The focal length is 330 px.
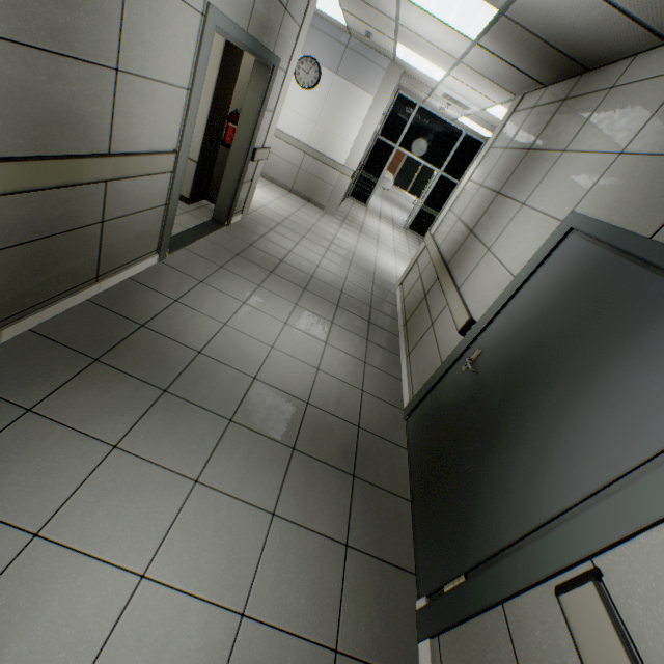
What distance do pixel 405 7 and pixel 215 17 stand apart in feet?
8.89

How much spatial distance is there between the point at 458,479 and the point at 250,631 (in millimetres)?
1407

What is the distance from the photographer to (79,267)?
2443mm

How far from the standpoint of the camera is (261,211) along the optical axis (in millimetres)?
6266

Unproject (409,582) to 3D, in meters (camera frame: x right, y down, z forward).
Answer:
(0.48, 1.55, 2.06)

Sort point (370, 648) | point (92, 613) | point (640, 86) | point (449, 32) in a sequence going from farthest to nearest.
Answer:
point (449, 32) → point (640, 86) → point (370, 648) → point (92, 613)

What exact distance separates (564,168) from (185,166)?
3311 mm

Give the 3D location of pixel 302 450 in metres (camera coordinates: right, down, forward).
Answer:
(-0.22, 0.88, 2.46)

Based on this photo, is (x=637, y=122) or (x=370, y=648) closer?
(x=370, y=648)

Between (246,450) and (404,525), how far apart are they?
1.23m

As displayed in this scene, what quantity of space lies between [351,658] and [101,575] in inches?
49.2

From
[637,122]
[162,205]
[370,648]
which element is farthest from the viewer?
[162,205]

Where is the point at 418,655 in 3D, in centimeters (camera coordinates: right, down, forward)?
(46, 173, 178)

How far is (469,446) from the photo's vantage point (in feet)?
7.20

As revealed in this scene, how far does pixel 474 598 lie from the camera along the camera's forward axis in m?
1.62

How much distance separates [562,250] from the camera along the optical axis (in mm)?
2234

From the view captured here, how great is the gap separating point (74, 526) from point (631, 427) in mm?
2474

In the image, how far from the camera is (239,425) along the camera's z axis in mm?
2385

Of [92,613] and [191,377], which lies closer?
[92,613]

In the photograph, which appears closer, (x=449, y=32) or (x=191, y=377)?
(x=191, y=377)

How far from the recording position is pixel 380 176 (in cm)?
1084

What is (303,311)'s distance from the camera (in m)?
4.05

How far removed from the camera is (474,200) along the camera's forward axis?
446cm
